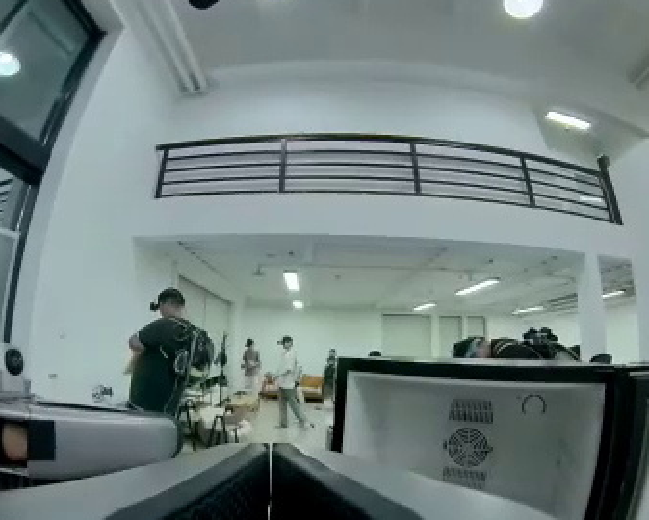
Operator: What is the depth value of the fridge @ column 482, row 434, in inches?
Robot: ~19.5 inches.
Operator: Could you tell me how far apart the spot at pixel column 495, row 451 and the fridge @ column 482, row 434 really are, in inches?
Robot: ~1.8 inches.
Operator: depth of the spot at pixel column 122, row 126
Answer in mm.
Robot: ~2530 millimetres.
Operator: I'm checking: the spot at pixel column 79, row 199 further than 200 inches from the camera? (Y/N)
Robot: N.
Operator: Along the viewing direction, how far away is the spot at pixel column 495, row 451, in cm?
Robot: ~47.6 centimetres.
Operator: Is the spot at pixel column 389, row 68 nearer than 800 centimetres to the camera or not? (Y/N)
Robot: Y.
